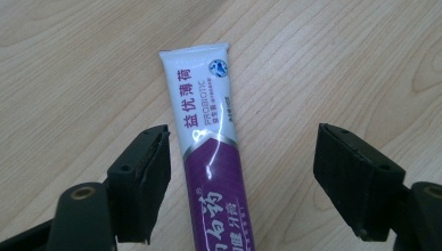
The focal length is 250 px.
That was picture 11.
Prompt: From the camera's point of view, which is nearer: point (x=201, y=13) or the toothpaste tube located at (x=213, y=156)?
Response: toothpaste tube located at (x=213, y=156)

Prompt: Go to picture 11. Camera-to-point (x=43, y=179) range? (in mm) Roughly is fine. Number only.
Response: 158

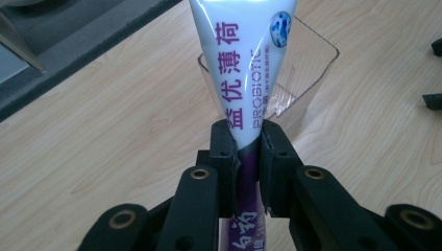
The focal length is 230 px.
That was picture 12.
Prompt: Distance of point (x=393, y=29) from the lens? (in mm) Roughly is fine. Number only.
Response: 353

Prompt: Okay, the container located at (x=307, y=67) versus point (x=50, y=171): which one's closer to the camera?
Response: container located at (x=307, y=67)

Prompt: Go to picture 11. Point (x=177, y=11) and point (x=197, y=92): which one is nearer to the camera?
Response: point (x=197, y=92)

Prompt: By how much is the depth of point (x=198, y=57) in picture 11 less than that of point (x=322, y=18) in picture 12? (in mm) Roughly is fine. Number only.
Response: 221

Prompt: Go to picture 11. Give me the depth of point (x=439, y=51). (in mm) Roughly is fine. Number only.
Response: 164

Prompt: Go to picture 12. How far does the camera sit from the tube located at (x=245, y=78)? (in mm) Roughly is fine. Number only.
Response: 81

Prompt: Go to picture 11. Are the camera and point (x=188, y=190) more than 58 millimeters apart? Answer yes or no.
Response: Yes

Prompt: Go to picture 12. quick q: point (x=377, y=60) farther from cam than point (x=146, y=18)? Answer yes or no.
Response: No

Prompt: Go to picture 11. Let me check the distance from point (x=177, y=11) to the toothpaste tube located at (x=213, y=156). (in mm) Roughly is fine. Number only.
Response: 110

